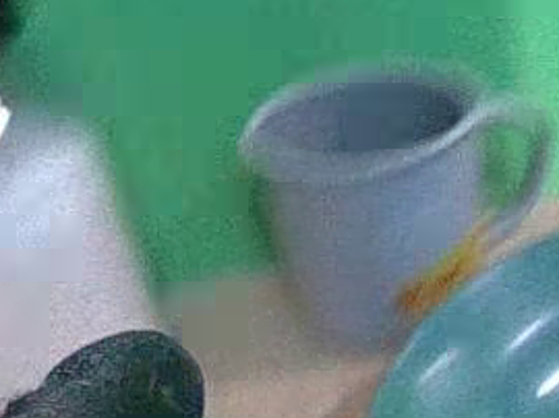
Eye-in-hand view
is the camera less than 60 cm away from point (x=493, y=371)
Write 1 for yes and 0 for no. Answer: 1
is the camera less than 10 cm away from point (x=36, y=141)
Write 1 for yes and 0 for no. Answer: 0
is the camera less than 55 cm away from point (x=170, y=3)
Write 1 for yes and 0 for no. Answer: 1
is the camera less than 20 cm away from point (x=249, y=253)
Write 1 for yes and 0 for no. Answer: 0
is the camera less than 10 cm away from point (x=92, y=392)
Write 1 for yes and 0 for no. Answer: 1
is the camera less than 10 cm away from point (x=446, y=381)
Write 1 for yes and 0 for no. Answer: 0
How long would a straight line from point (x=249, y=253) to point (x=92, y=392) be? Use cm. Answer: 29.9 cm
